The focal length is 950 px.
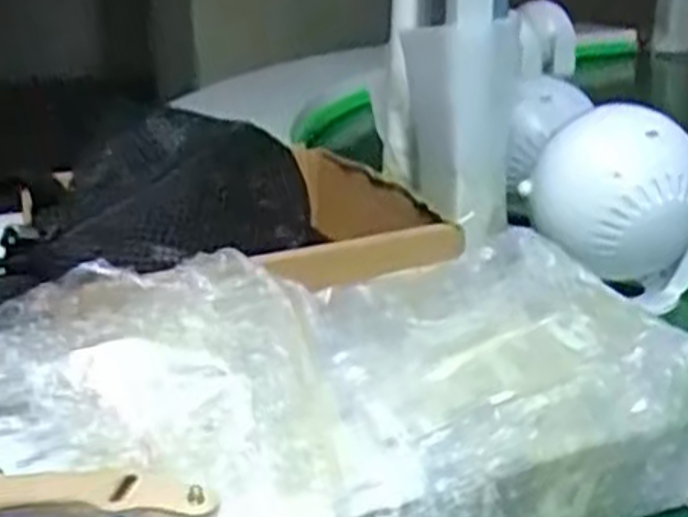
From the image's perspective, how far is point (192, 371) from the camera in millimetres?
367

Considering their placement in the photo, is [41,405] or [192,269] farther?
[192,269]

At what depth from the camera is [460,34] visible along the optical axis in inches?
21.02

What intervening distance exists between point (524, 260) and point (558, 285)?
3.0 cm

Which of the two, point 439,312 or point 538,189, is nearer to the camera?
point 439,312

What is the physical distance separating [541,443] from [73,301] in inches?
7.61

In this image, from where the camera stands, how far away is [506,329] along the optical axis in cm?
40.7

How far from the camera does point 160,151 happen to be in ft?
1.400

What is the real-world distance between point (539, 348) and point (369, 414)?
7.5 centimetres

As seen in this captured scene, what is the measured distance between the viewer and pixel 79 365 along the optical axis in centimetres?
36.3

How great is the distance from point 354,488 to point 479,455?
4.6 cm

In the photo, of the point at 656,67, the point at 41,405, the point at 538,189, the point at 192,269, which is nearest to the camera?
the point at 41,405

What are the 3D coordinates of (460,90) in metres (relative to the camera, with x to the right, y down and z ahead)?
(0.068, -0.098, 0.554)

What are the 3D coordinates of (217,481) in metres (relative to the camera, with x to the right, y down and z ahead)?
(-0.042, 0.075, 0.322)

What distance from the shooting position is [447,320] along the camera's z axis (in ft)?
1.369

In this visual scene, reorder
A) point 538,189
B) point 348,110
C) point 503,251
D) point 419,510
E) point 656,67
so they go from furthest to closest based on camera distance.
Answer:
point 656,67
point 348,110
point 538,189
point 503,251
point 419,510

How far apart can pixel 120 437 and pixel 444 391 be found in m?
0.126

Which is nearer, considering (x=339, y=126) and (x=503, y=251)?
(x=503, y=251)

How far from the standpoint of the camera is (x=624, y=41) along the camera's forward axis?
1.800m

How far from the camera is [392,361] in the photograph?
1.309ft

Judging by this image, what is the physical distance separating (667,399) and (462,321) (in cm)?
9.6

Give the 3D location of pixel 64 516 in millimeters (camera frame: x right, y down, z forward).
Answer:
(-94, 87, 323)

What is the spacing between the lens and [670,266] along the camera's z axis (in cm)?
61.1
